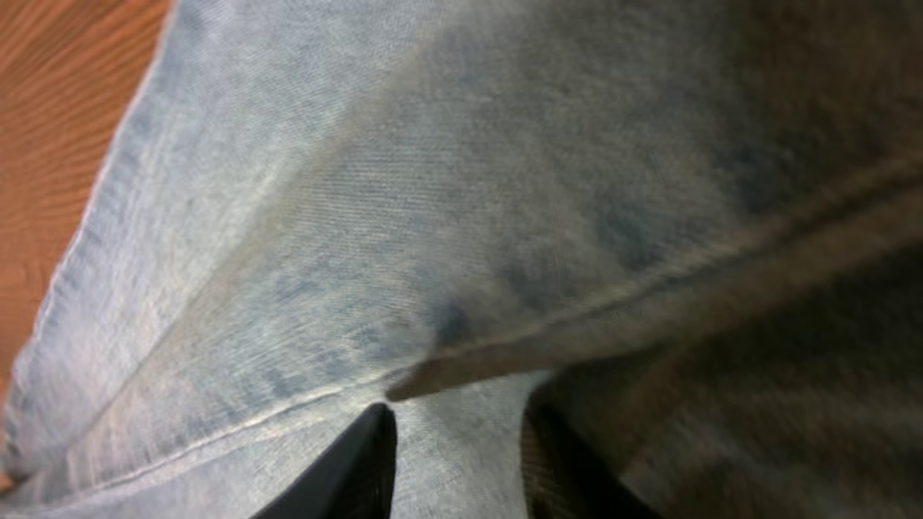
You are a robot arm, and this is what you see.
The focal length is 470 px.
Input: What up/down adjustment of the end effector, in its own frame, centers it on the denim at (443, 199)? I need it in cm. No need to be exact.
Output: 4 cm up.
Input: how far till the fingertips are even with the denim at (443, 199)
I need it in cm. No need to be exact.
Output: 2 cm forward.
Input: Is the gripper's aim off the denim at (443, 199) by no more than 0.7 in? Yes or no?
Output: no
